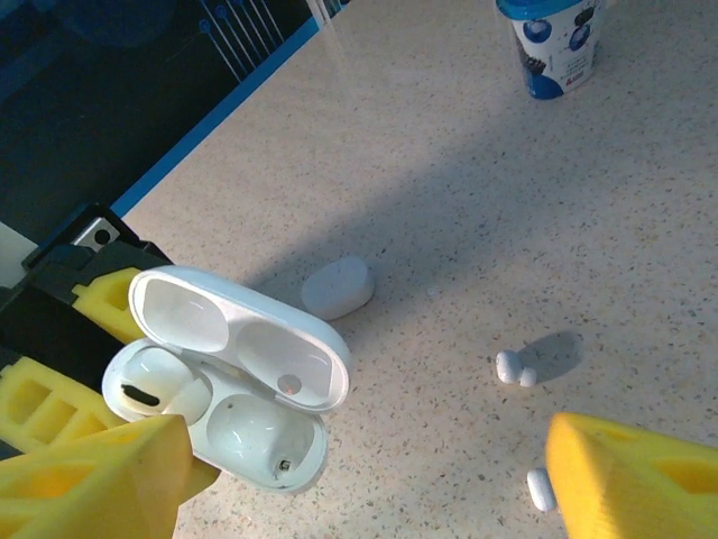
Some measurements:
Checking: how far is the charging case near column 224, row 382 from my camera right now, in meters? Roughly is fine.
Approximately 0.11 m.
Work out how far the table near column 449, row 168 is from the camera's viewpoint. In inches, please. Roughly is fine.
16 in.
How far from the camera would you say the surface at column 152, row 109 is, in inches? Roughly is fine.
That's 25 in.
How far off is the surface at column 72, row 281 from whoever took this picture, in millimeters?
Its depth is about 137 mm.
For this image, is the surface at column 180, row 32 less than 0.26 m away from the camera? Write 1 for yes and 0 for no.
0
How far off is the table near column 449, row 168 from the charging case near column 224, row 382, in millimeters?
Best guess: 350 mm.
